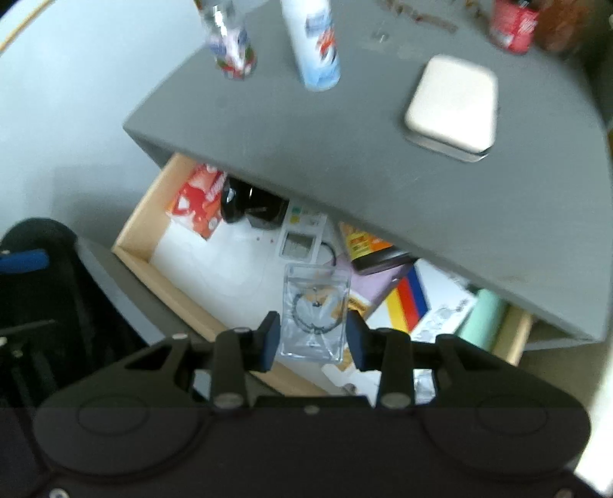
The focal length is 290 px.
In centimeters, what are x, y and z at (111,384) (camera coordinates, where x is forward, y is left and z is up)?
(5.1, 4.9, -3.2)

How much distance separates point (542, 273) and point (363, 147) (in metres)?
0.143

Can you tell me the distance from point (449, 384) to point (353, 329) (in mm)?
51

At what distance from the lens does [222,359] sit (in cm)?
7.1

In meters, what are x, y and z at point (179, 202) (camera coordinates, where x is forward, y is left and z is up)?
(0.326, 0.170, 0.065)

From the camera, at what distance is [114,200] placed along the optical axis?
0.399 meters

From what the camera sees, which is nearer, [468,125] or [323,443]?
[323,443]

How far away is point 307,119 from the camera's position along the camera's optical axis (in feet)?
0.643

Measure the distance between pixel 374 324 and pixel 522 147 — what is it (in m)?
0.198

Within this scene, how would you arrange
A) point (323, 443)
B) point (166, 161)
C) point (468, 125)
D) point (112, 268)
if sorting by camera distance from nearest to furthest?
point (323, 443)
point (468, 125)
point (112, 268)
point (166, 161)

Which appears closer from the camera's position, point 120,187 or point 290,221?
point 290,221

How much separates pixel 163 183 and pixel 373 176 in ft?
0.856

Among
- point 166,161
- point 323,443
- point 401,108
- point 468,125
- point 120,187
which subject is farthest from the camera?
point 120,187

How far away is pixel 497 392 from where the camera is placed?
53 millimetres

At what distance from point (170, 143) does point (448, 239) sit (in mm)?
232

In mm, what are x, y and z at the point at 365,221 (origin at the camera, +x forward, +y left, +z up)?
(163, -30, 19)

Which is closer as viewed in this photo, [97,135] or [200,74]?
[200,74]

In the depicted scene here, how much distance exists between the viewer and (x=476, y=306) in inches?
9.10

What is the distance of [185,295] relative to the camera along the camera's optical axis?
0.303 m

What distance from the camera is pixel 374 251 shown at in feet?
0.773

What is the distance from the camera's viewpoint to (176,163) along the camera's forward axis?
31.0cm

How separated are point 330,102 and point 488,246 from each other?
0.154 metres

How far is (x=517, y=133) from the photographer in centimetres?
16.4
